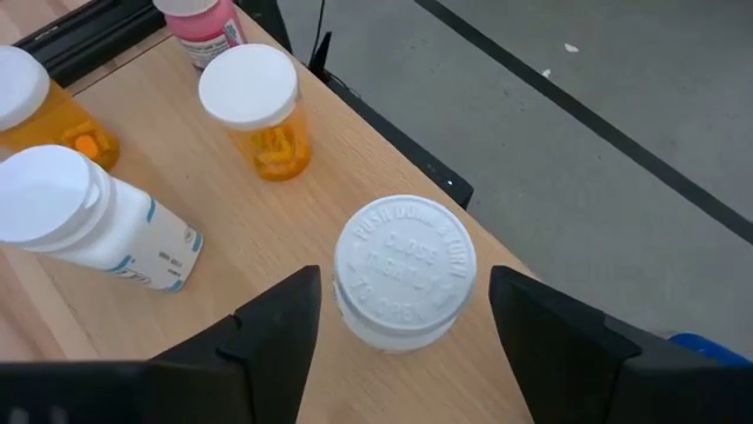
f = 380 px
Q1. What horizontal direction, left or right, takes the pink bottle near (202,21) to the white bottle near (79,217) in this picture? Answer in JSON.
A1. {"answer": "left"}

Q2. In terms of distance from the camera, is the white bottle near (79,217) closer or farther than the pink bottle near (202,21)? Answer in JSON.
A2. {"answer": "closer"}

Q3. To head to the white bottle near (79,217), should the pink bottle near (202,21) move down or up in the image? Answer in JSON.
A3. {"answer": "down"}

